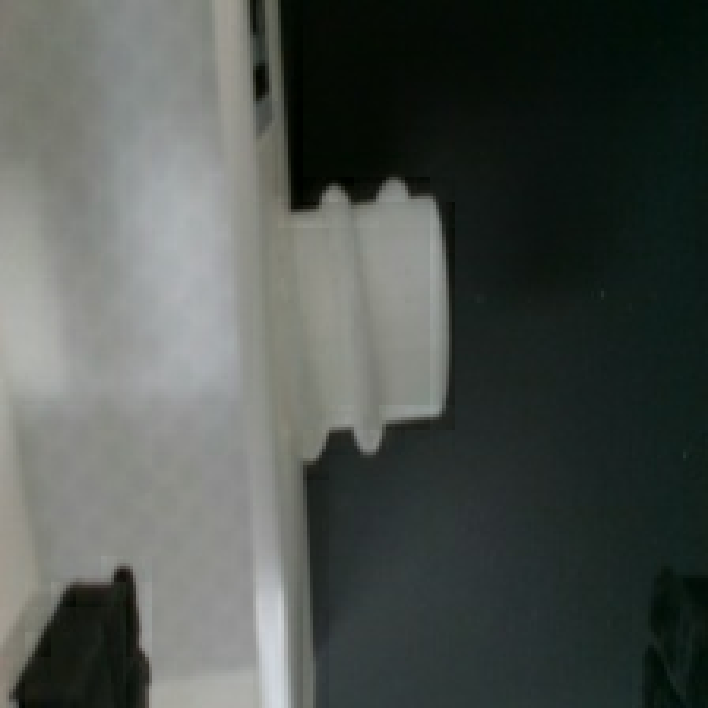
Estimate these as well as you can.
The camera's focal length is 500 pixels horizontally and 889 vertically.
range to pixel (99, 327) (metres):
0.11
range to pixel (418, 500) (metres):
0.12
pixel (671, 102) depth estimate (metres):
0.11
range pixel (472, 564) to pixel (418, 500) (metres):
0.02
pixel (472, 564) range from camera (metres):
0.13
